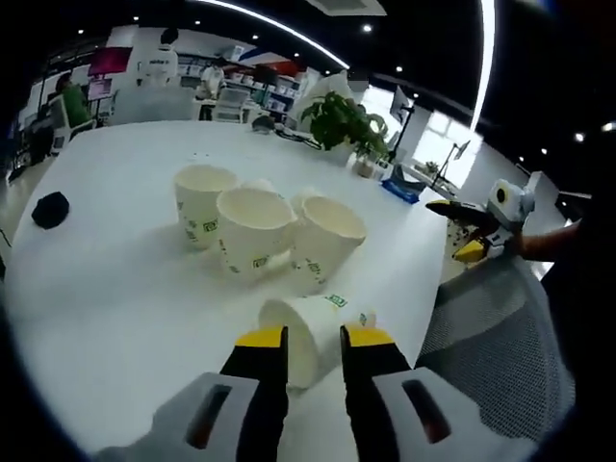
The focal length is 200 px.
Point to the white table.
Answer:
(115, 289)

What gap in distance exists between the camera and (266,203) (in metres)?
0.209

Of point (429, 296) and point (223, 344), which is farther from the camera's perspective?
point (429, 296)

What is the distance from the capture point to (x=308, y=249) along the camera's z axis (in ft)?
0.643

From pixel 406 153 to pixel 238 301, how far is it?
5.387m

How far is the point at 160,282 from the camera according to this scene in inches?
6.49

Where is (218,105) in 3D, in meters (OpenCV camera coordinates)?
(-1.323, -1.755, 2.236)

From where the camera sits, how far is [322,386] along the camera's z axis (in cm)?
14.5

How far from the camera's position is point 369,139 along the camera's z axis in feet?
2.555

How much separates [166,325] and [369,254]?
0.324 meters

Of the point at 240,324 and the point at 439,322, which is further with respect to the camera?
the point at 439,322

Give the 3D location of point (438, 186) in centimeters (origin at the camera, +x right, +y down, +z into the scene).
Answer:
(212.4, -75.7, 292.6)

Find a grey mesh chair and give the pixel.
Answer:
(500,337)

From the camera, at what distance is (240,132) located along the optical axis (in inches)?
33.45

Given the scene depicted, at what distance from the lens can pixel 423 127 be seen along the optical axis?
4.291 m

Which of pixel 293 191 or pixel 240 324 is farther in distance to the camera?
pixel 293 191

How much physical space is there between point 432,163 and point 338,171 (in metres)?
3.890

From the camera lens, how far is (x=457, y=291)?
12.19 inches

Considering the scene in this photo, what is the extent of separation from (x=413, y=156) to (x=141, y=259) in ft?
18.235
